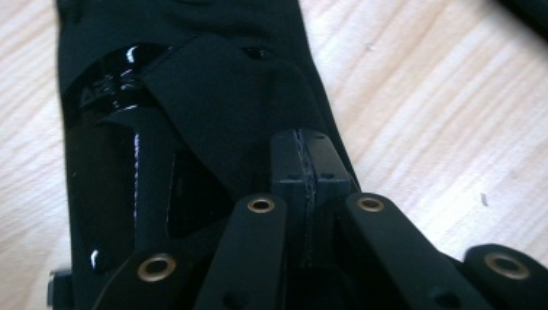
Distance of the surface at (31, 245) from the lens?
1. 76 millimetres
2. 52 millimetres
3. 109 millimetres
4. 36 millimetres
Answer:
3
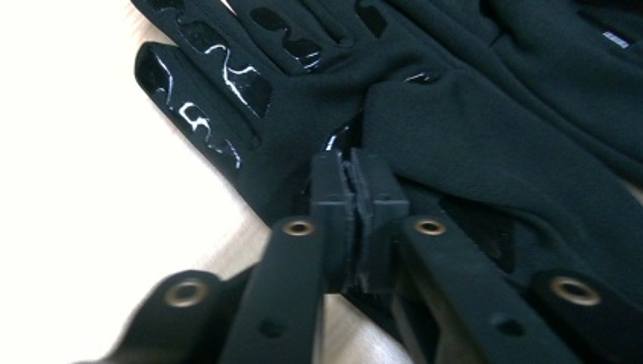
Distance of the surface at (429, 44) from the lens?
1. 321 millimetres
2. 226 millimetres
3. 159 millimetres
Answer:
3
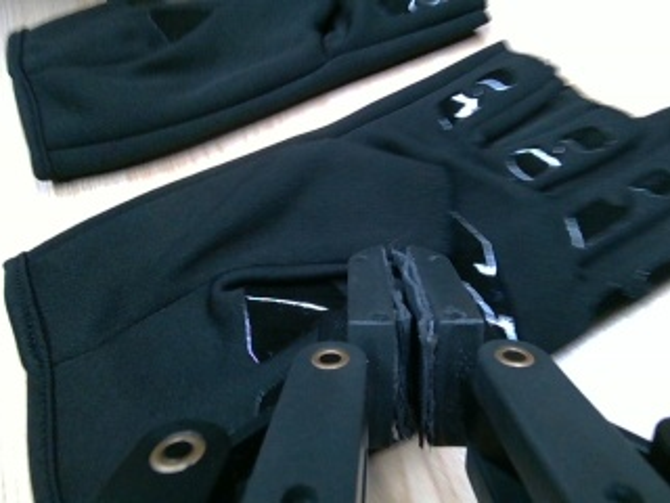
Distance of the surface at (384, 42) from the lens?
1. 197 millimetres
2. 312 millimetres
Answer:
1
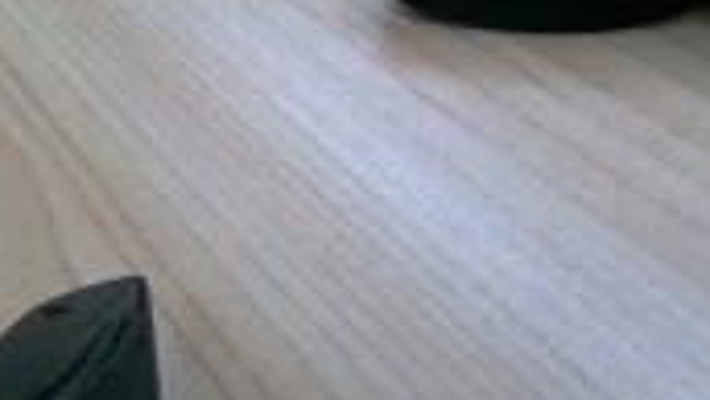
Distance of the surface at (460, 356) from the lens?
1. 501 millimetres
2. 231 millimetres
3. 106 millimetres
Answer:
3
